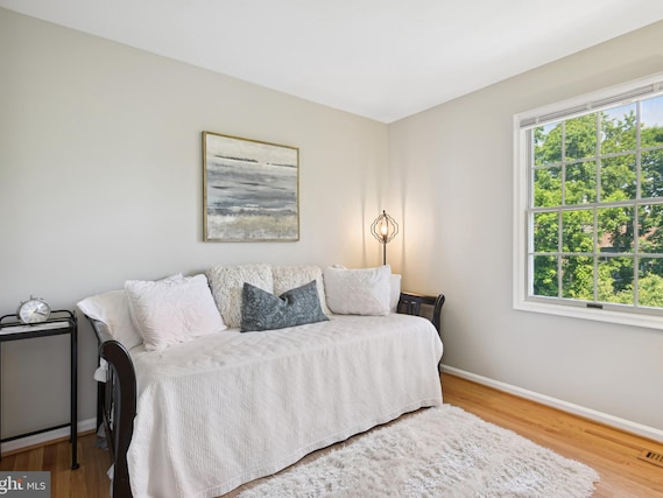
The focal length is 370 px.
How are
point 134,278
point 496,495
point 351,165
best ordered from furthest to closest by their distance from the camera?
point 351,165 > point 134,278 > point 496,495

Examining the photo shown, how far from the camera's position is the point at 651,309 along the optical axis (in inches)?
90.8

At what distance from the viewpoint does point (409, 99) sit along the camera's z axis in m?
3.50

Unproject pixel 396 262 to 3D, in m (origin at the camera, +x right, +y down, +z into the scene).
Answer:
(0.73, 0.15, 4.05)

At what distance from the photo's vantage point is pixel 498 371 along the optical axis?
122 inches

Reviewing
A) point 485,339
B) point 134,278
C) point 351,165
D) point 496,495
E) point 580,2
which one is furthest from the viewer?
point 351,165

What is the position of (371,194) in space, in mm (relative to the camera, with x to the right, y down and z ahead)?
(437, -601, 4012)

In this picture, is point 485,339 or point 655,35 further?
point 485,339

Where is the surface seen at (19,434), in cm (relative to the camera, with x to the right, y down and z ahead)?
(-186, 111, 225)

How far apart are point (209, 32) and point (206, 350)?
2.04 m

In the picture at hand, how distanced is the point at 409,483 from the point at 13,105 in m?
3.08

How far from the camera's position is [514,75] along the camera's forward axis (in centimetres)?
296

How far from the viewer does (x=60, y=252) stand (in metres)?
2.37

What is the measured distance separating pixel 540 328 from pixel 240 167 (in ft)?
8.94

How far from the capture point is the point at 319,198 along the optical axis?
3.61 meters

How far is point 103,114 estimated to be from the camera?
8.24ft

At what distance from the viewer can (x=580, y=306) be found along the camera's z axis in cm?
264

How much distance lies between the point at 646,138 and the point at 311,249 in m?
2.65

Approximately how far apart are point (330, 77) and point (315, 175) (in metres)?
0.89

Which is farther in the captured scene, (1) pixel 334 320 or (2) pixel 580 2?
(1) pixel 334 320

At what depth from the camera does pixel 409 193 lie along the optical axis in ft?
12.7

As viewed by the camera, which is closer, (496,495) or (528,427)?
(496,495)

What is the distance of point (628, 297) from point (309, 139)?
9.32 ft
